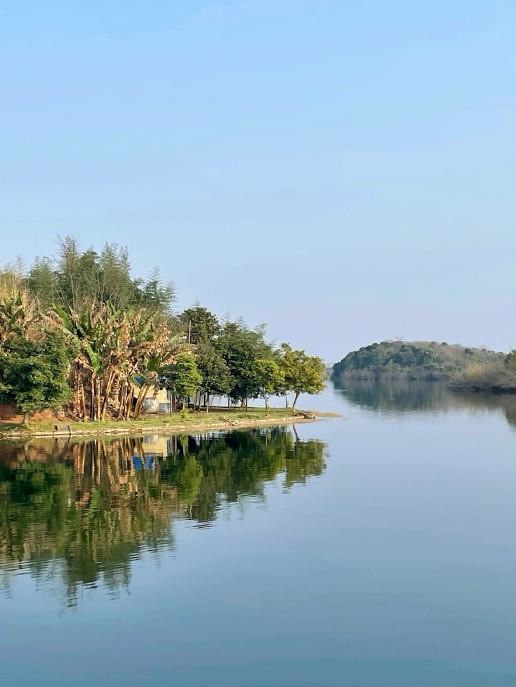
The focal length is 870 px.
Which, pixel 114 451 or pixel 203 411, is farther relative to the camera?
pixel 203 411

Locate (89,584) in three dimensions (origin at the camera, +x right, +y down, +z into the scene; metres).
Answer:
(-2.67, 3.81, 13.77)

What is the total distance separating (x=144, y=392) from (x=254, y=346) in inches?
423

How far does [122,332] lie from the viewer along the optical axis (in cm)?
4207

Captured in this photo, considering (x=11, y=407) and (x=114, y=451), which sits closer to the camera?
(x=114, y=451)

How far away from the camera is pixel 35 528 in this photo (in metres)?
17.8

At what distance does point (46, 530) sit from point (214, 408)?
38.9 m

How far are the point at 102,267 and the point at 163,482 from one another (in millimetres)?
33694

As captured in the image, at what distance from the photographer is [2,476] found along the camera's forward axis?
83.8 feet

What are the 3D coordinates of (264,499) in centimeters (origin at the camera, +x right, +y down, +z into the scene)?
(18, 410, 2285)

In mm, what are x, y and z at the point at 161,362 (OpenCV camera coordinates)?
(-5051, 1026, 45927)

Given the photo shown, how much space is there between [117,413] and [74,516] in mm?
25478

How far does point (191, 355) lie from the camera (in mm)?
47830

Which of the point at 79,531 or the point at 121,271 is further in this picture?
the point at 121,271

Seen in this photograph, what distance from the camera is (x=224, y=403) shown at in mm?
71404

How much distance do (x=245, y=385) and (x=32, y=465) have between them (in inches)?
1031

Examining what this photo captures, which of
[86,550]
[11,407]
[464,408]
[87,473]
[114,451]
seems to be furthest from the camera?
[464,408]

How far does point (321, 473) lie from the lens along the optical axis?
1115 inches

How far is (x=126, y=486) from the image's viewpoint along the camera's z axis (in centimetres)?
2415

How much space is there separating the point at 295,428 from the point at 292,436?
19.3 feet

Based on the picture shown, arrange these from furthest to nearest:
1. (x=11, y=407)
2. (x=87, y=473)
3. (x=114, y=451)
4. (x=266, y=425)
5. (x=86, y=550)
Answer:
(x=266, y=425) > (x=11, y=407) > (x=114, y=451) > (x=87, y=473) > (x=86, y=550)

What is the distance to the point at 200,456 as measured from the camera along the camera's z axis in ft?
107

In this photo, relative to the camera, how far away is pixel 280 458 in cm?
3255
